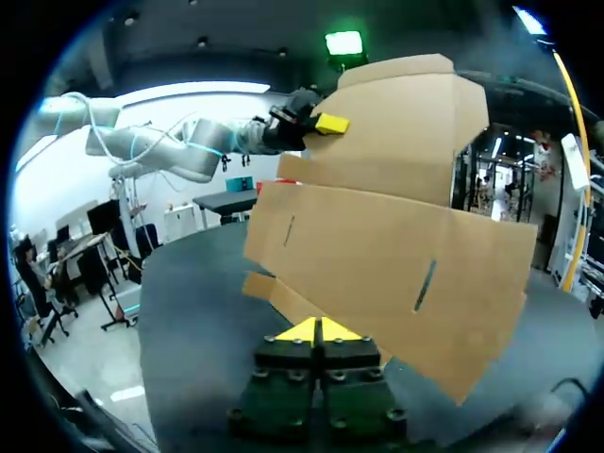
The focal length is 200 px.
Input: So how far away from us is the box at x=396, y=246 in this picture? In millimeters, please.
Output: Approx. 159mm.
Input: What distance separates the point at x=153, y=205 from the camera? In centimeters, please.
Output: Approx. 218cm.
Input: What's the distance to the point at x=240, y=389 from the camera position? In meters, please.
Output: Approx. 0.15m.
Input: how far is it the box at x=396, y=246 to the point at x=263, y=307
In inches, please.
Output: Approx. 8in.
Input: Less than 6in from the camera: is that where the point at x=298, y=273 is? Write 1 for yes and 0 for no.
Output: 0
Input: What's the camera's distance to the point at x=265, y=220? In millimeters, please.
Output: Approx. 297mm.
